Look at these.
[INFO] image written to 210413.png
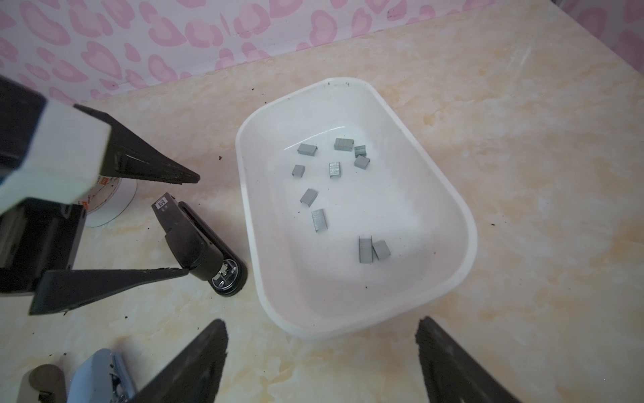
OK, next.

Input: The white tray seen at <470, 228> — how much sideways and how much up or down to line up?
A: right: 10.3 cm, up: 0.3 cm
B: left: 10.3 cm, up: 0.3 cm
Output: A: right: 10.3 cm, up: 0.3 cm
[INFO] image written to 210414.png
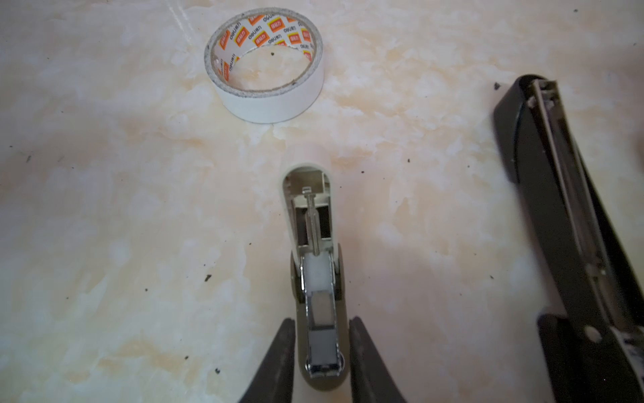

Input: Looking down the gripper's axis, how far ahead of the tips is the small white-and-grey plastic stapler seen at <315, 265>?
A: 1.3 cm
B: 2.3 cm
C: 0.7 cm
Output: B: 2.3 cm
